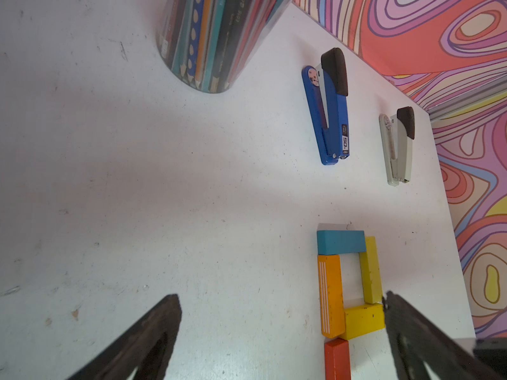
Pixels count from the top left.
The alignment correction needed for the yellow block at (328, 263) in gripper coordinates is 6.0 centimeters to the right and 11.1 centimeters down.
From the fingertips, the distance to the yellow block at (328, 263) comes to 18.5 centimeters.
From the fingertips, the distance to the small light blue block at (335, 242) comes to 19.5 centimeters.
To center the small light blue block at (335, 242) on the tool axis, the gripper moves 7.1 centimeters to the right and 9.6 centimeters down.
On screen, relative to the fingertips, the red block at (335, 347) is lower.
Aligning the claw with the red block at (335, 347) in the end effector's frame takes 6.4 centimeters to the right and 18.1 centimeters down.
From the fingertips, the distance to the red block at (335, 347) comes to 20.8 centimeters.
